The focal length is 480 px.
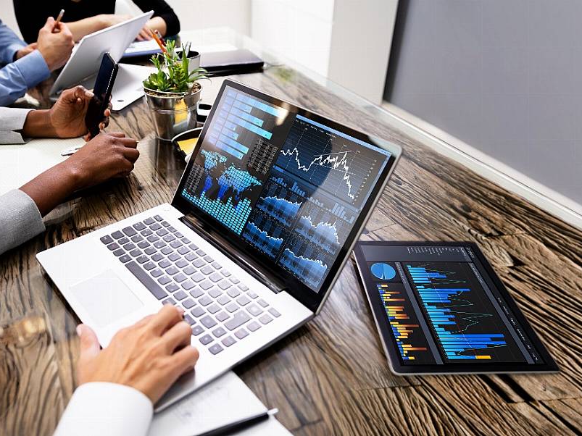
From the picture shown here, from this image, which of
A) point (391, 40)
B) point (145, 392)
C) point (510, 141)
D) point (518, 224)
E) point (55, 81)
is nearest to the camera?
point (145, 392)

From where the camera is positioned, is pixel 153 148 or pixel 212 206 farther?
pixel 153 148

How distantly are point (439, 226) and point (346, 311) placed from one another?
11.9 inches

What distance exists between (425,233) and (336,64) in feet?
8.10

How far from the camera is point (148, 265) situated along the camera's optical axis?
2.41ft

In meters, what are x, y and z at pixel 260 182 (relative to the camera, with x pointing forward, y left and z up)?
(0.75, 0.05, 0.06)

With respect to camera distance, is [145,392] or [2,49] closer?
[145,392]

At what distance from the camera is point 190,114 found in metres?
1.14

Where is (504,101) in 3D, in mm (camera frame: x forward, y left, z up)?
(2590, -1143, 623)

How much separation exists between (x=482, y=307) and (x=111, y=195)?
27.7 inches

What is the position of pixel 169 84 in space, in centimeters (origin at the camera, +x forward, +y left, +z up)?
(108, 28, 30)

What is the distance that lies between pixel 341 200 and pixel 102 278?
37 centimetres

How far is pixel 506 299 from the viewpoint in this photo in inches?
28.7

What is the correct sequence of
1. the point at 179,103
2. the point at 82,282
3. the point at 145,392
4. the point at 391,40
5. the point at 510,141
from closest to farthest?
the point at 145,392 → the point at 82,282 → the point at 179,103 → the point at 510,141 → the point at 391,40

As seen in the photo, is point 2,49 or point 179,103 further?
point 2,49

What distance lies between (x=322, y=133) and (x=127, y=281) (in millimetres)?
361

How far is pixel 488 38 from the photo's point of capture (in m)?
2.58

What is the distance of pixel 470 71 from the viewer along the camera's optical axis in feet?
8.96

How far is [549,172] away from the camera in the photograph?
2494 mm

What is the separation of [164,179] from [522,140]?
219cm

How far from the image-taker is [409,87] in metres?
3.19

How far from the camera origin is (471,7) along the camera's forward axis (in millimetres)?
2617

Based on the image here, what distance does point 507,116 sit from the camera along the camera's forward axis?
2601mm
